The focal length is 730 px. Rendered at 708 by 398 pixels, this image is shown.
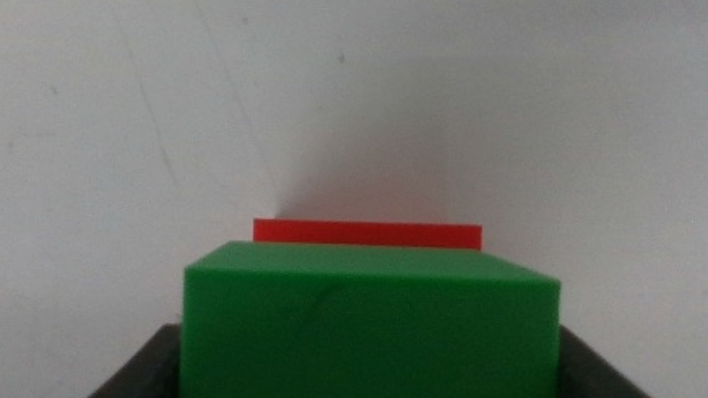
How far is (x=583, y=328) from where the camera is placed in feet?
0.68

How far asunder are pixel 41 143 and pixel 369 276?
134mm

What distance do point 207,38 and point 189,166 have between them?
0.122ft

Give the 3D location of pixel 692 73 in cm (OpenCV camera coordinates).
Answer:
(9.6, -3.5, 21.6)

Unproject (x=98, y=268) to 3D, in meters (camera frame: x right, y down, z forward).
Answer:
(-0.072, 0.020, 0.202)

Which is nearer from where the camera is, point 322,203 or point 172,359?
point 172,359

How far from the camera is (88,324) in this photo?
0.660 ft

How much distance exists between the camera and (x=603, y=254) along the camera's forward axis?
21.1 cm

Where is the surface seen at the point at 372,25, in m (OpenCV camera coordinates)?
(0.005, -0.050, 0.211)

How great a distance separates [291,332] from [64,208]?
0.12 m

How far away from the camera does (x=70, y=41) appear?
0.675 ft

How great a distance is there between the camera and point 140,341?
0.661ft

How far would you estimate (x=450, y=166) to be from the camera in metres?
0.21

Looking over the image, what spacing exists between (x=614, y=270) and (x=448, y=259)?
0.08 metres

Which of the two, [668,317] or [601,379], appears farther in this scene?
[668,317]

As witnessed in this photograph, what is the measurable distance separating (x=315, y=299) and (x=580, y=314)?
12.3cm

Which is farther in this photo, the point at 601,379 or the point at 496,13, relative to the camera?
the point at 496,13

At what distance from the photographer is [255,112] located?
0.678 feet

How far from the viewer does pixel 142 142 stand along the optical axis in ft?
0.67

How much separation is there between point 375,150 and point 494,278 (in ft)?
0.33

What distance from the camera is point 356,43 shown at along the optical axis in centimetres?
21.1
